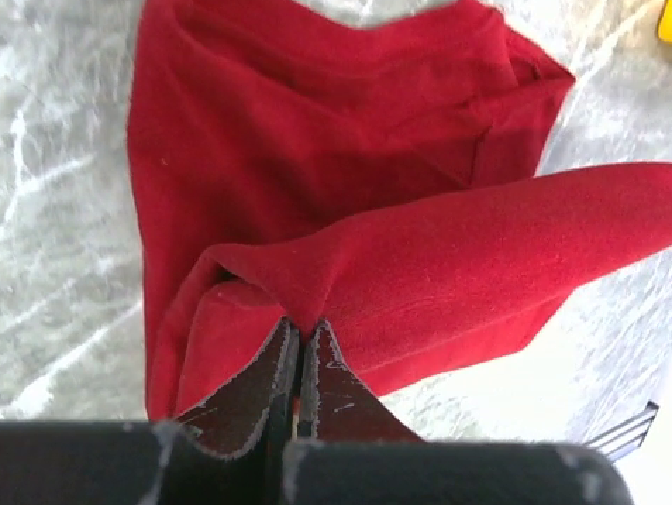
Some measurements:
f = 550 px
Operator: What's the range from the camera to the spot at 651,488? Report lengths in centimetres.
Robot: 78.9
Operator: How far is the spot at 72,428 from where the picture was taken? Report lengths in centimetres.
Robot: 3.4
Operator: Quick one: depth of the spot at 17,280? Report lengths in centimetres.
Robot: 21.3
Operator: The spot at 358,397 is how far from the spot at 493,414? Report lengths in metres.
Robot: 0.439
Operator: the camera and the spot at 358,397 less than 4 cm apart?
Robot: Nope
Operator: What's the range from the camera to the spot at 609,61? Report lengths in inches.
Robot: 14.4
